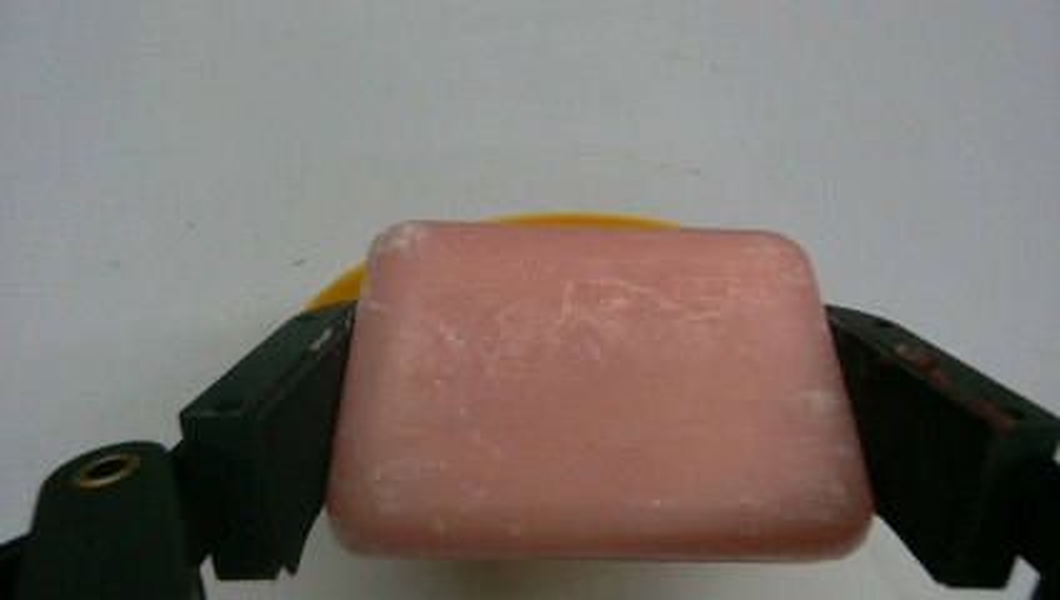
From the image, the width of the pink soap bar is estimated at 4.8 cm.
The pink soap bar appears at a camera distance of 7.4 cm.
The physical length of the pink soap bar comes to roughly 7.1 cm.
